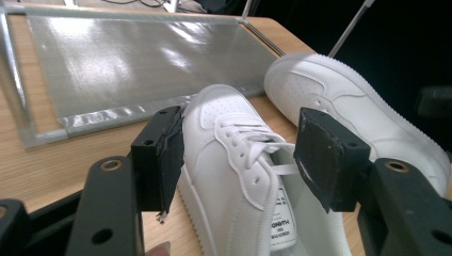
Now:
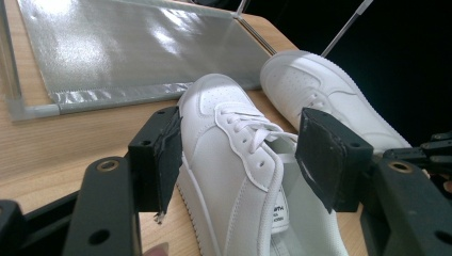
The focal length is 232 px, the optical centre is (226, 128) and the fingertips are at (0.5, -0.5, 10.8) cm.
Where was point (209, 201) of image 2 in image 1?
[210, 217]
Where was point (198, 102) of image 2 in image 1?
[199, 116]
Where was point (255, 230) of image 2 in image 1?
[252, 251]
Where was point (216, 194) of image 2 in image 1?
[216, 211]
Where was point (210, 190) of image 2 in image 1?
[210, 206]
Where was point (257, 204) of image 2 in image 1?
[253, 223]
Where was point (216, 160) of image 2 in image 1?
[216, 175]
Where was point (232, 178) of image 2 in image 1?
[231, 195]
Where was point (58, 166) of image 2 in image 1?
[66, 189]
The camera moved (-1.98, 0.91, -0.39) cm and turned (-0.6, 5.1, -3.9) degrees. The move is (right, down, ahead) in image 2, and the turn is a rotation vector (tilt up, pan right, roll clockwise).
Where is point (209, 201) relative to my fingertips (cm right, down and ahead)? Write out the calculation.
Same point in image 1: (210, 217)
Lens distortion: small
With the camera's turn undone = (210, 217) rotated by (0.6, -5.1, 3.9) degrees = (183, 213)
Parallax in x = 183 - 209 = -26 px
Pixels from centre = 183 - 226 = -43 px
Depth = (focal length × move right - pixels from centre × move ahead) / parallax = (232 × (-1.98) - (-43) × (-0.39)) / (-26) = (-459.36 - 16.77) / (-26) = -476.13 / (-26) = 18.3 cm
Right of the camera = (x - centre x) × depth / focal length = (209 - 226) × 18.3 / 232 = -1.3 cm
Down from the camera = (y - centre y) × depth / focal length = (201 - 128) × 18.3 / 232 = 5.8 cm
Offset = (right, down, depth) - fingertips = (-1.3, 5.8, 18.3) - (0.5, -0.5, 10.8) = (-1.8, 6.3, 7.5) cm
Between the fingers? no
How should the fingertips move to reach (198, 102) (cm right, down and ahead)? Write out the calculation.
Same point in image 1: (199, 116)
Lens distortion: small
With the camera's turn undone = (199, 116) rotated by (0.6, -5.1, 3.9) degrees = (179, 111)
Parallax in x = 179 - 198 = -19 px
Pixels from centre = 179 - 226 = -47 px
Depth = (focal length × move right - pixels from centre × move ahead) / parallax = (232 × (-1.98) - (-47) × (-0.39)) / (-19) = (-459.36 - 18.33) / (-19) = -477.69 / (-19) = 25.1 cm
Right of the camera = (x - centre x) × depth / focal length = (198 - 226) × 25.1 / 232 = -3.0 cm
Down from the camera = (y - centre y) × depth / focal length = (102 - 128) × 25.1 / 232 = -2.8 cm
Offset = (right, down, depth) - fingertips = (-3.0, -2.8, 25.1) - (0.5, -0.5, 10.8) = (-3.5, -2.3, 14.3) cm
Between the fingers? no
